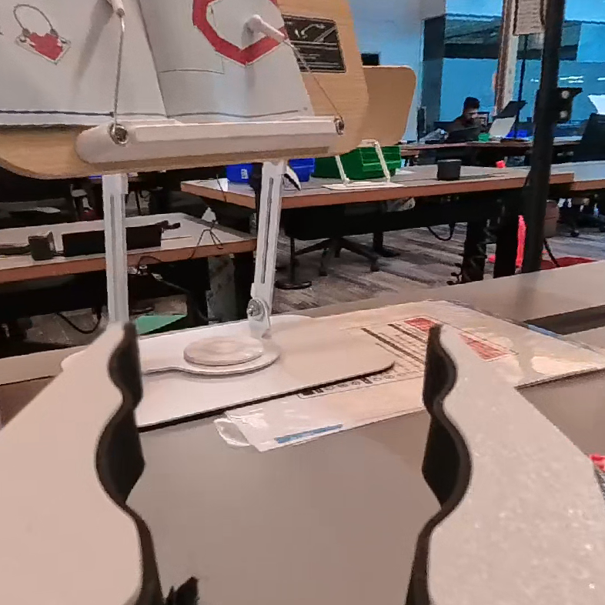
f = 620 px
The picture puts pixel x=469, y=603 at a depth of 6.8 centimeters.
distance from pixel x=172, y=63 to pixel x=474, y=364 is roughly 34.1 centimeters
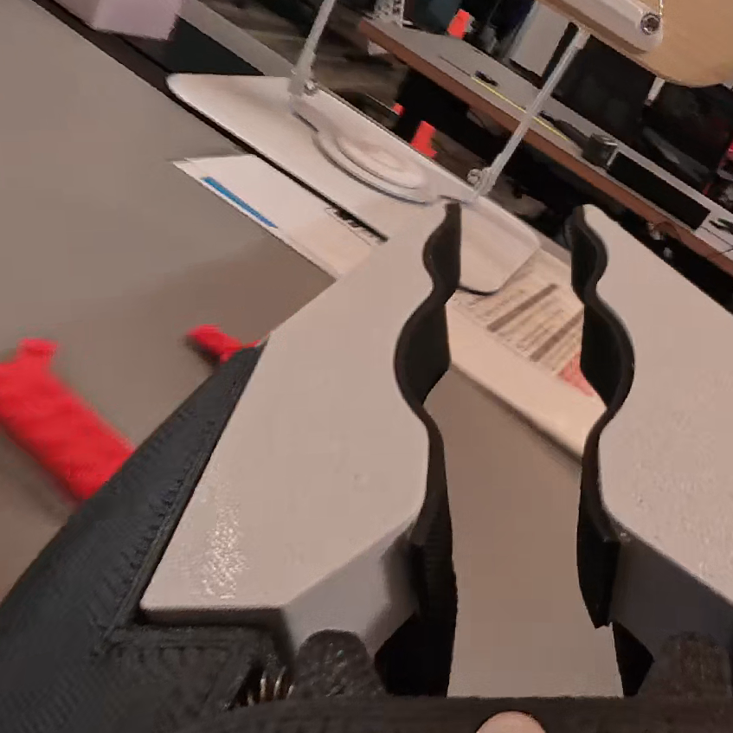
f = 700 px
The picture puts pixel x=380, y=62 at a depth of 434.3 centimeters.
distance from pixel x=92, y=52 to pixel x=305, y=273 is roughly 20.1 centimeters
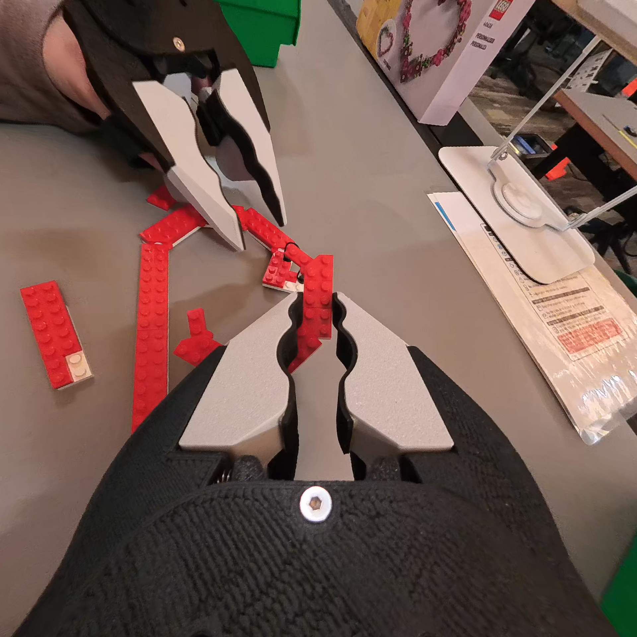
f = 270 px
The picture puts pixel x=343, y=277 at a depth of 23.3 centimeters.
distance from pixel x=74, y=504 to pixel x=240, y=9 is roughly 43.1 centimeters
